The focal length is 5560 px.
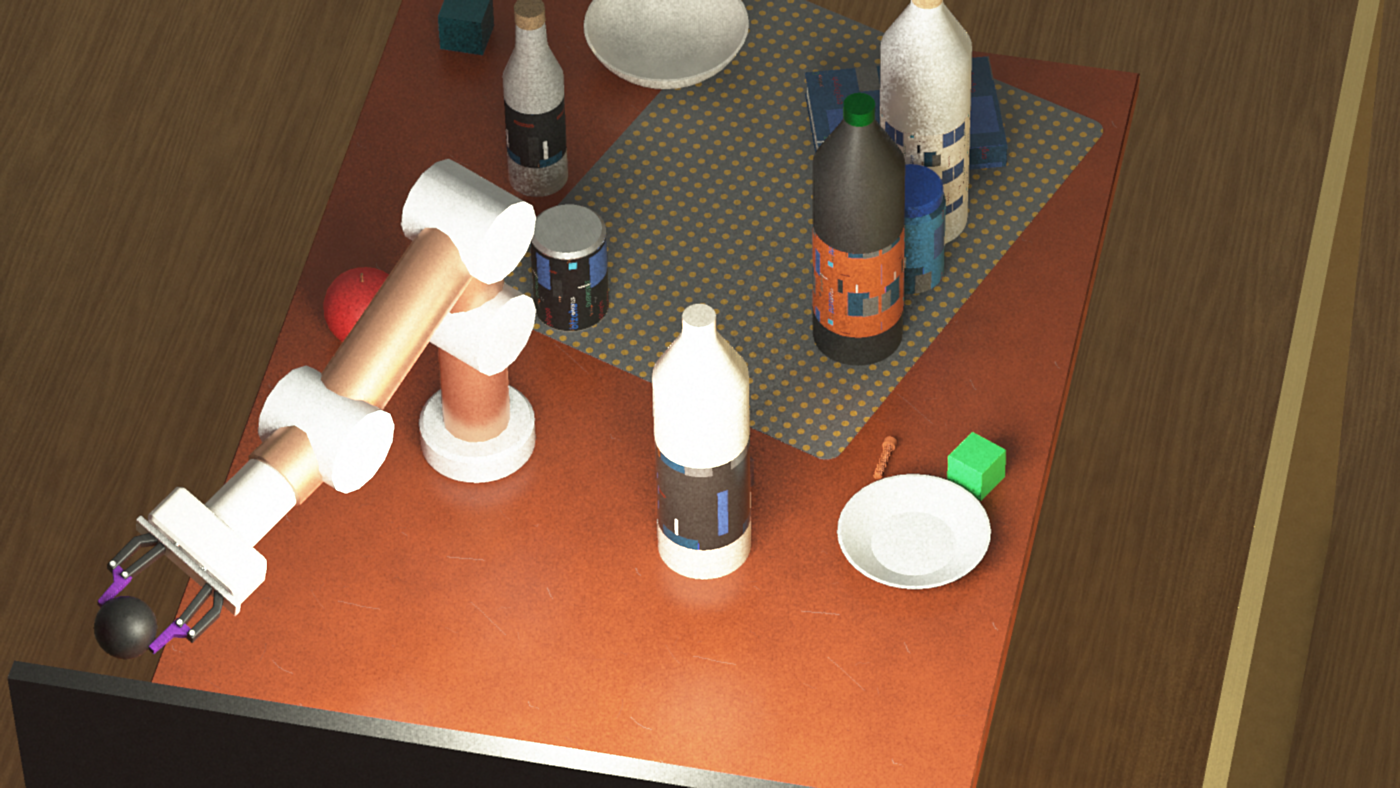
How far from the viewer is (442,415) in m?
5.322

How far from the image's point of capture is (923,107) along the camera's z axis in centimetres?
537.2

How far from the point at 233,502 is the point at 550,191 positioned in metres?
0.690

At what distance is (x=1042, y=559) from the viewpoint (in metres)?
6.105

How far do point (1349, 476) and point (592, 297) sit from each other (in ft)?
3.752

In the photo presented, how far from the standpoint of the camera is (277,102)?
21.707 ft

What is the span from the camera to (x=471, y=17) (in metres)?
5.685

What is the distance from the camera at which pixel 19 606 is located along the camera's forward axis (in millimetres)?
6082

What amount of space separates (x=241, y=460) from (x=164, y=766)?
639 millimetres

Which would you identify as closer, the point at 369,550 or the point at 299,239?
the point at 369,550

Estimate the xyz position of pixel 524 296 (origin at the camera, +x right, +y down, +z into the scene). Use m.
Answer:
(-0.164, -0.091, 5.187)

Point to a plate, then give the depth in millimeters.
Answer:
(914, 531), 5253 millimeters

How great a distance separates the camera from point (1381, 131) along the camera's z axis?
21.497 ft

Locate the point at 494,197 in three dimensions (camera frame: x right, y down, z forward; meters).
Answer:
(-0.188, -0.180, 5.094)

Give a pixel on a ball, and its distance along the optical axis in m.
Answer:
[125, 627], 4.953 m

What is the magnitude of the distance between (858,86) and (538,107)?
35.2cm

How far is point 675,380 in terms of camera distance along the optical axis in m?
5.051

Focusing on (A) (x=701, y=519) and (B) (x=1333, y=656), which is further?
(B) (x=1333, y=656)
